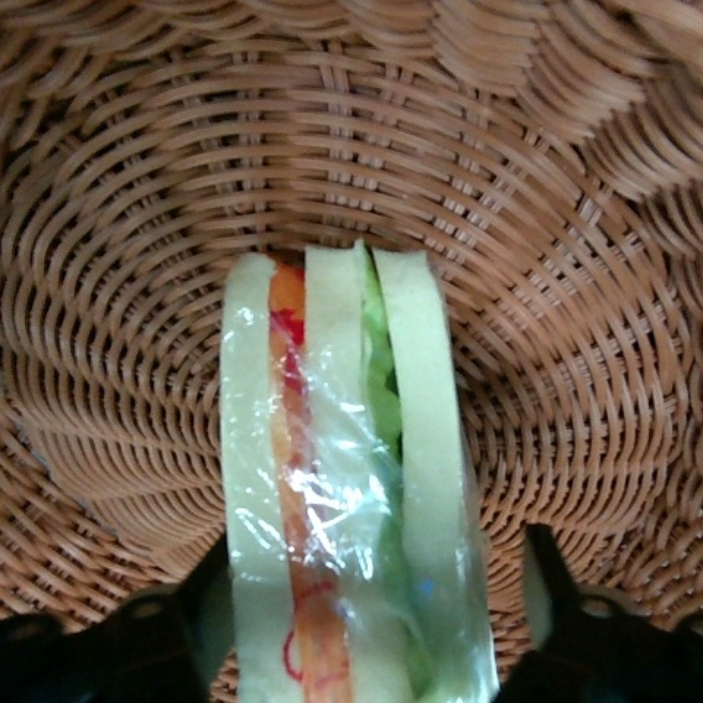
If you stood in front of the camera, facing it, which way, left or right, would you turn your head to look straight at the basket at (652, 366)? Left.
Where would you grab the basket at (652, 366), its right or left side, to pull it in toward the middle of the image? Left.
